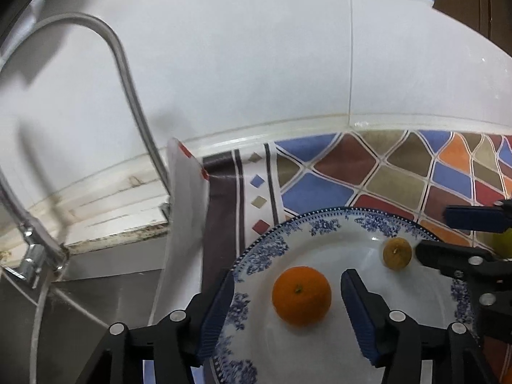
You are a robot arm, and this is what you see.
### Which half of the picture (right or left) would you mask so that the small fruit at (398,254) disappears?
right

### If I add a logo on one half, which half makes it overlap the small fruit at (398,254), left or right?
right

